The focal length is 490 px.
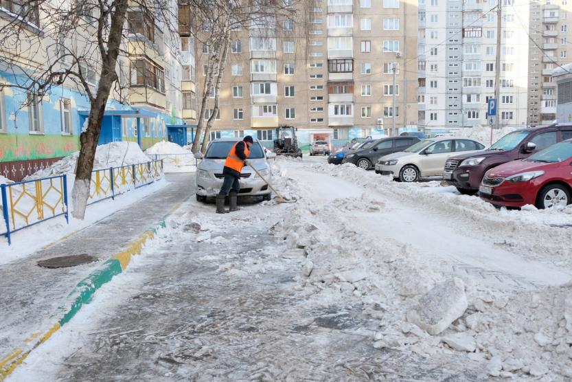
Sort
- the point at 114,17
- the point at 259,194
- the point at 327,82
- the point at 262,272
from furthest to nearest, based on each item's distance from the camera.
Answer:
the point at 327,82, the point at 259,194, the point at 114,17, the point at 262,272

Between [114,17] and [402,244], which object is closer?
[402,244]

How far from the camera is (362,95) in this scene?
56312 millimetres

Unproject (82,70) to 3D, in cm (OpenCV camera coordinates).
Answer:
(-888, -526, 2142)

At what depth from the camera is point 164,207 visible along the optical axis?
448 inches

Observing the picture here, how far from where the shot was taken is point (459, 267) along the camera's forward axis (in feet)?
18.4

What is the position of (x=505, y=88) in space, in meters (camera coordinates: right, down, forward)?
(30.89, -14.33, 68.94)

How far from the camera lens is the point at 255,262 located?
21.1ft

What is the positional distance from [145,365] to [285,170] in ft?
48.8

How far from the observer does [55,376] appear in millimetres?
3330

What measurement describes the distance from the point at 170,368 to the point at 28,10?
290 inches

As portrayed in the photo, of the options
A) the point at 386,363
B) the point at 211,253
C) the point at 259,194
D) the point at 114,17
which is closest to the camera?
the point at 386,363

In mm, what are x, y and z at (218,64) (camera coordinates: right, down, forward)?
(-3827, -7094, 27609)

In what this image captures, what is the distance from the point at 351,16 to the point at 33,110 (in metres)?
44.9

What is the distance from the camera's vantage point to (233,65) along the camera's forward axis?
55.5 m

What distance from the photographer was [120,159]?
62.8 feet

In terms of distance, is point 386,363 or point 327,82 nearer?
point 386,363

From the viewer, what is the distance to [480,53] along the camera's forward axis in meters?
68.8

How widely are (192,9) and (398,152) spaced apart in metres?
9.44

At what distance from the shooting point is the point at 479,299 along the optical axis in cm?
406

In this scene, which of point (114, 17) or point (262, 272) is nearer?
point (262, 272)

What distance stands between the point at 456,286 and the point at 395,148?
59.7ft

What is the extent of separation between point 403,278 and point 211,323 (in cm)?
197
